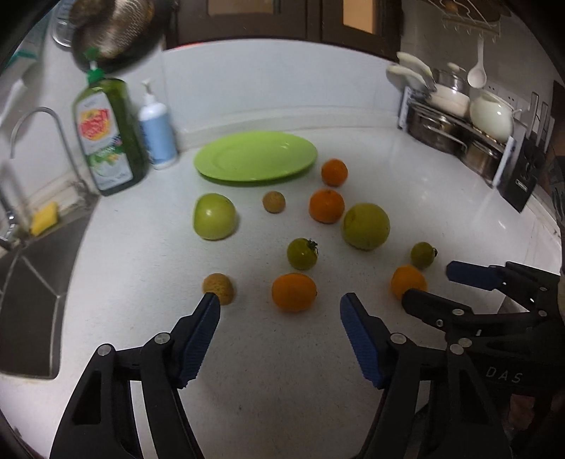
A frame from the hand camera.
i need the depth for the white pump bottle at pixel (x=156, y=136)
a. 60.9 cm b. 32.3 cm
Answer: b
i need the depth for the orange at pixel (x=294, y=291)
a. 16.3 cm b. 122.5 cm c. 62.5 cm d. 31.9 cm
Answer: a
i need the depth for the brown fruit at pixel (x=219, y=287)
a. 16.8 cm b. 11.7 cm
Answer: a
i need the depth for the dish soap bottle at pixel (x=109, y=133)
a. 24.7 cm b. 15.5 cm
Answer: a
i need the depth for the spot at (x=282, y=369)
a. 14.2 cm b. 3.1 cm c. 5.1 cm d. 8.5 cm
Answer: a
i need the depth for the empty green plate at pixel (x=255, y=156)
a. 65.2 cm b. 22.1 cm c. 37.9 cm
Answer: c
